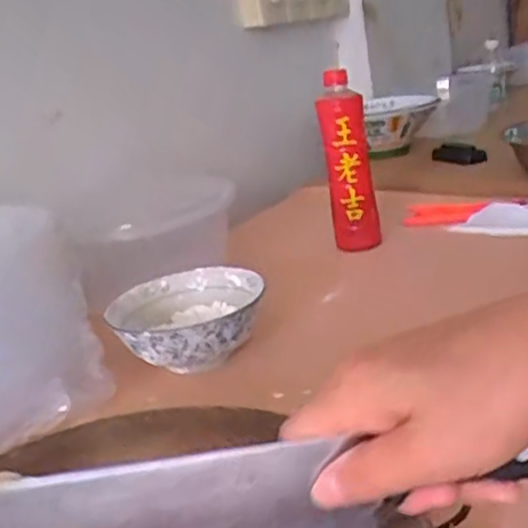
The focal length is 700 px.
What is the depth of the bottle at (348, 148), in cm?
89.8
